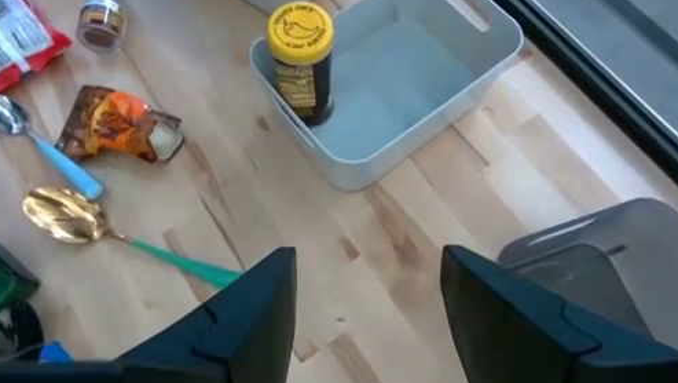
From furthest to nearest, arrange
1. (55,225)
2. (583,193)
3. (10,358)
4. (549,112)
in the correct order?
1. (549,112)
2. (583,193)
3. (55,225)
4. (10,358)

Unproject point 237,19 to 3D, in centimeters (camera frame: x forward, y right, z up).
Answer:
(46.9, -10.7, 17.9)

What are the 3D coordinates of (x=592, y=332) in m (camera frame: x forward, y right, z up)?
(0.065, 0.037, -0.020)

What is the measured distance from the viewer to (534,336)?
67 mm

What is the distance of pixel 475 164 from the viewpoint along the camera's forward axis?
410mm

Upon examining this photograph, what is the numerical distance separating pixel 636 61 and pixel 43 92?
5.678 ft

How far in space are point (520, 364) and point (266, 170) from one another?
352 millimetres

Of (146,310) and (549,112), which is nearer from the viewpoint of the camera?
(146,310)

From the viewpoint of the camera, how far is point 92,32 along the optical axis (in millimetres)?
428

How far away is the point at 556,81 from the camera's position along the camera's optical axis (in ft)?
1.451

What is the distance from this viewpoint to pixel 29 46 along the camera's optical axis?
1.389 ft

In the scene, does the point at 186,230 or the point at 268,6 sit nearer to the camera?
the point at 186,230

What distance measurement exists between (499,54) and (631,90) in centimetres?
13.9

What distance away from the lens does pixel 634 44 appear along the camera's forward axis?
1.545 metres

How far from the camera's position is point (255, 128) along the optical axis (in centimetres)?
42.2

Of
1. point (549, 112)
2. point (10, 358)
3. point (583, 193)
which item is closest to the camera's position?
point (10, 358)

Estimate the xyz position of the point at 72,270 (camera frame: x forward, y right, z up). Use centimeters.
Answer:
(37.1, -22.4, -6.6)

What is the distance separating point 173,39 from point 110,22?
0.059m

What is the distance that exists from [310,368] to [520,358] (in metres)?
0.301

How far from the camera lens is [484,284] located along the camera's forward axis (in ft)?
0.271

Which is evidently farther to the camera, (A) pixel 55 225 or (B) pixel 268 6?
(B) pixel 268 6

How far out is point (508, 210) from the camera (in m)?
0.393

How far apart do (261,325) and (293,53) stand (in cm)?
27.5
